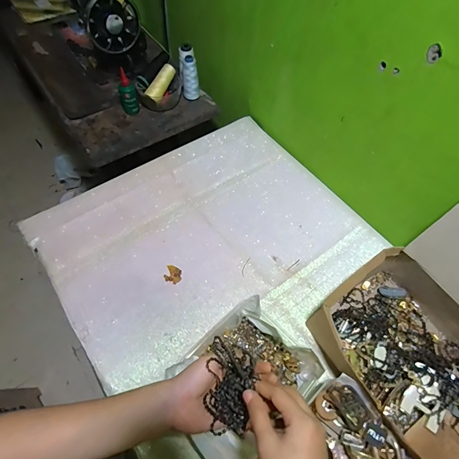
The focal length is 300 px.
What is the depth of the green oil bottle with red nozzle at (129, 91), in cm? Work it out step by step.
Opposite edges: (121, 66), (132, 115)
Real size ≈ 13.1 cm
Apparent size = √((132 - 121)² + (115 - 66)²) = 50 px
Distance = focal length × real size / apparent size = 300 × 13.1 / 50 = 78.6 cm
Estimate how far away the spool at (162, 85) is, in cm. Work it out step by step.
Opposite edges: (172, 66), (150, 98)
Real size ≈ 10.7 cm
Apparent size = √((172 - 150)² + (98 - 66)²) = 39 px
Distance = focal length × real size / apparent size = 300 × 10.7 / 39 = 82.3 cm
